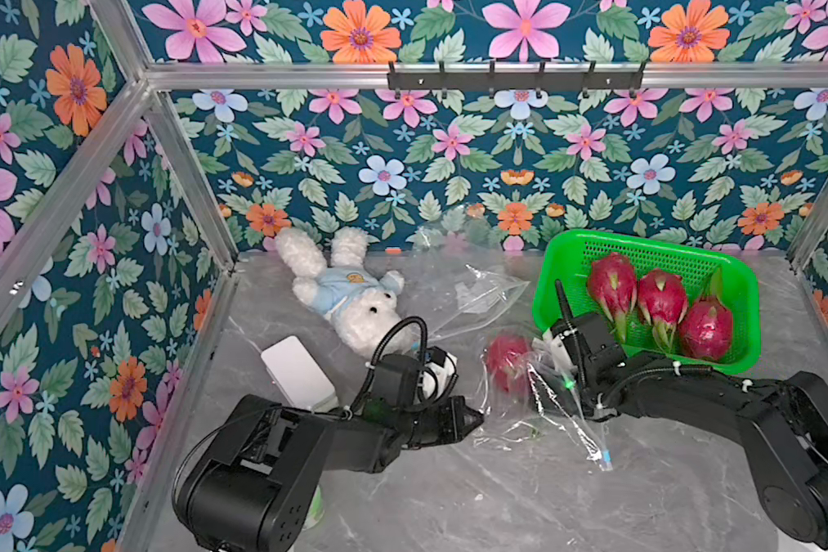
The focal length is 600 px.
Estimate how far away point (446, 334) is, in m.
1.021
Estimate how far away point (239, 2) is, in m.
0.870
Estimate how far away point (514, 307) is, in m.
1.023
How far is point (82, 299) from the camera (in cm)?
85.3
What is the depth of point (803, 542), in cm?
52.5
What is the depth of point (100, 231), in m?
0.879
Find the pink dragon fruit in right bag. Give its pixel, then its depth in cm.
(663, 295), 103.9 cm
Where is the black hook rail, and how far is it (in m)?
(441, 79), 0.927 m
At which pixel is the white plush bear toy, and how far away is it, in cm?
(339, 284), 105.4 cm
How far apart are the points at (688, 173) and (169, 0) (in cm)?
89.6
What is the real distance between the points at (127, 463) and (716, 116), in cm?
111.8
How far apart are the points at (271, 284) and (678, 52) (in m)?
0.843
